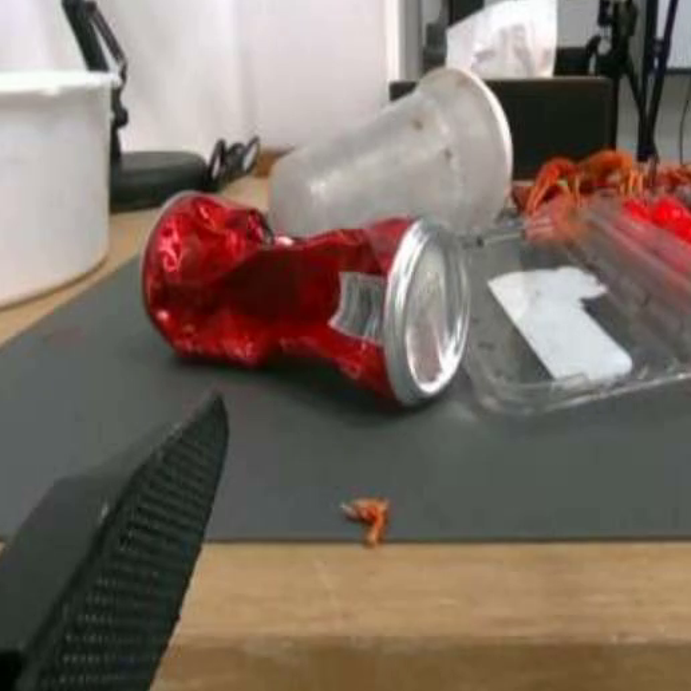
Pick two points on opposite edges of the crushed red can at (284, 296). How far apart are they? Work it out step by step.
Actual size ~ 14.1 cm
Opposite edges: (141, 280), (469, 318)
Apparent size = sqrt((469 - 141)**2 + (318 - 280)**2) = 330 px
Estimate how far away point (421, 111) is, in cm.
40.4
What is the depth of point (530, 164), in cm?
67.7
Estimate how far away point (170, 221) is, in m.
0.28
